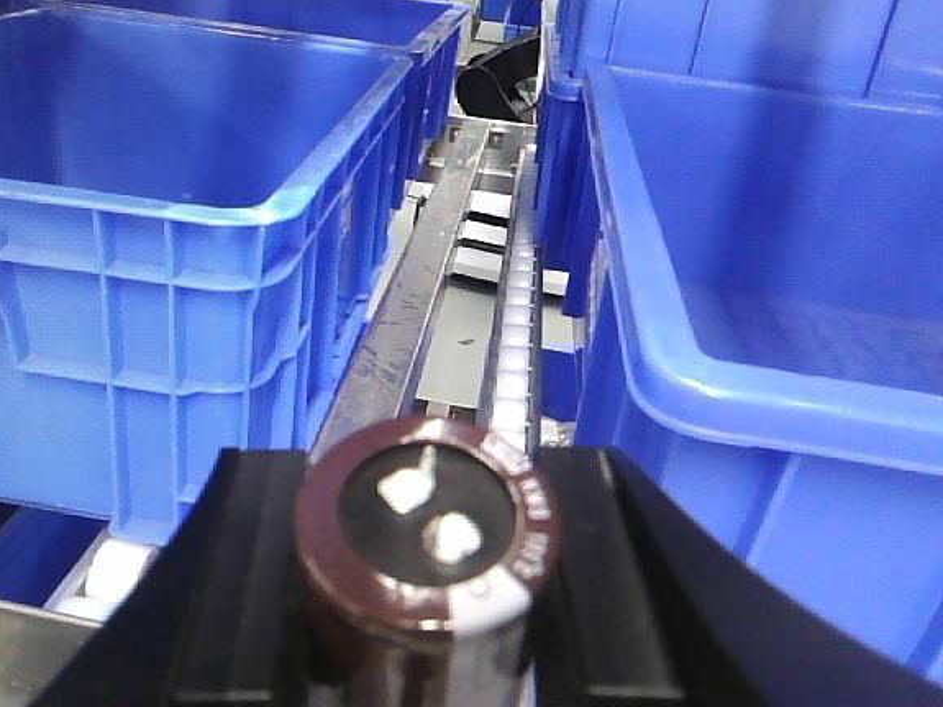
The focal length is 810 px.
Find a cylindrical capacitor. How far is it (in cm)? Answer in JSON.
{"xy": [427, 525], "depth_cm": 8.7}
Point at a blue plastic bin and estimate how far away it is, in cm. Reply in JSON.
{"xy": [140, 255], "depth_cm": 29.9}
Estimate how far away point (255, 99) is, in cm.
67.8
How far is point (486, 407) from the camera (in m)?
0.506
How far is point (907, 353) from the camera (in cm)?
59.8
